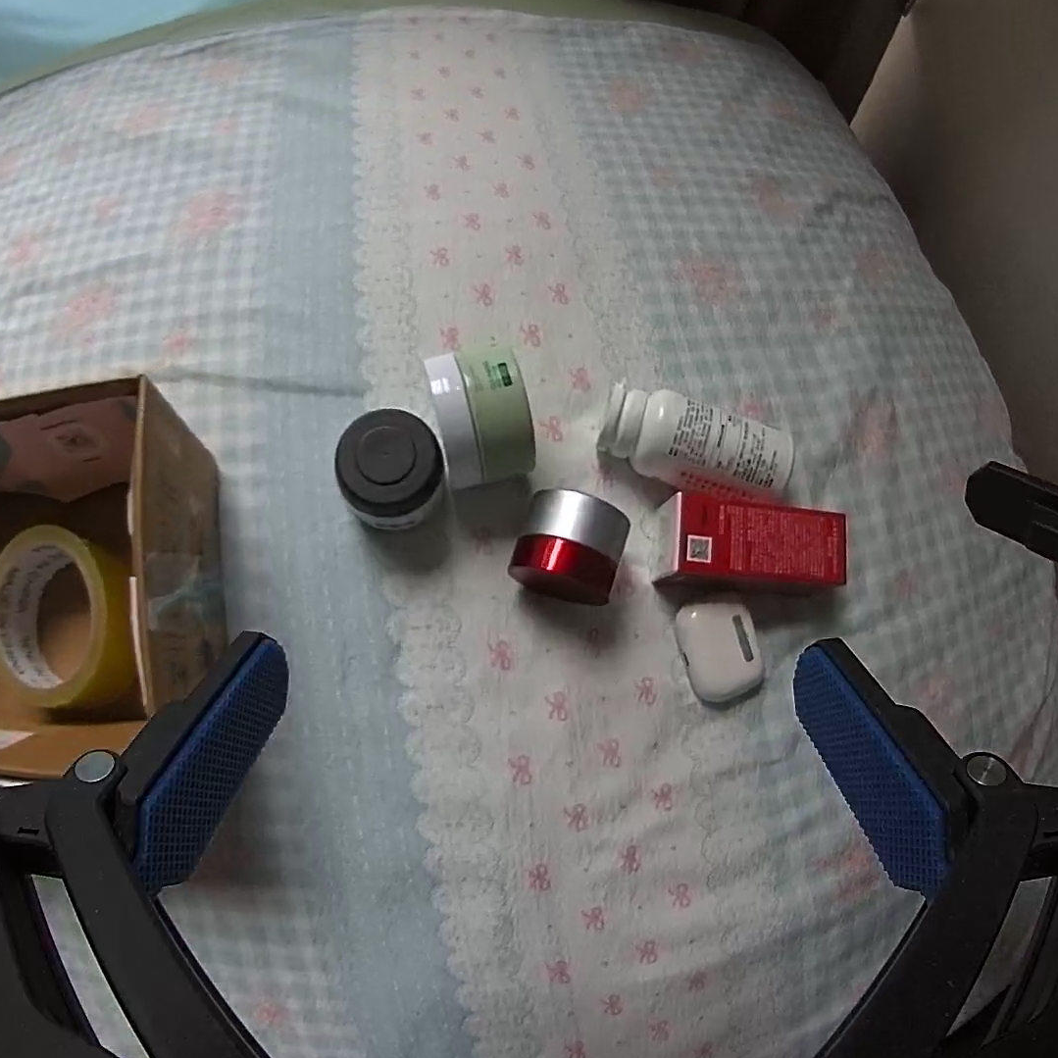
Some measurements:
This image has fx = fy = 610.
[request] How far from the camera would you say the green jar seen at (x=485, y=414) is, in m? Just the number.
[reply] 0.274
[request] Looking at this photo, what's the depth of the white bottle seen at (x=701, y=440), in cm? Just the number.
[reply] 30.5
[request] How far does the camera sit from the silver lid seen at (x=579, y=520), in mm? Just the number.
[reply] 280
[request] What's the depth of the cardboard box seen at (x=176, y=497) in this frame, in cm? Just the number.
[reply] 23.4
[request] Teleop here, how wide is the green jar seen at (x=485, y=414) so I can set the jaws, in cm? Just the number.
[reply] 4.3
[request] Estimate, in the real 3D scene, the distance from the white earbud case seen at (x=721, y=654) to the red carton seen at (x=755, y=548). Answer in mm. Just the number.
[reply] 58
